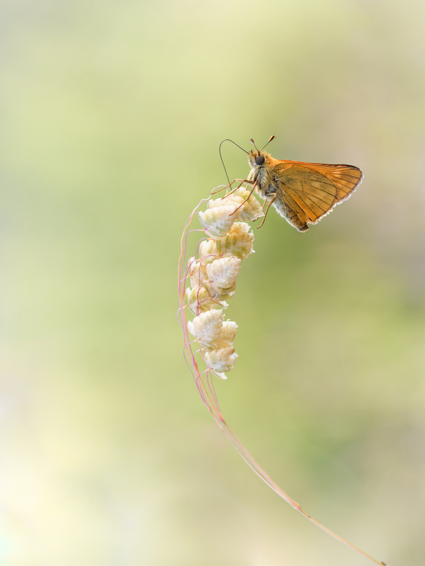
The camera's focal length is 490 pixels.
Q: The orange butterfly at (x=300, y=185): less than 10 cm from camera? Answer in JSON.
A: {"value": true}
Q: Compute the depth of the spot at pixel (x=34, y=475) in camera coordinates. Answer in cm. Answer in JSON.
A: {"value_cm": 11.7}
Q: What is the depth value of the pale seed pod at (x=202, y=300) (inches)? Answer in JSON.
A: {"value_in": 2.9}
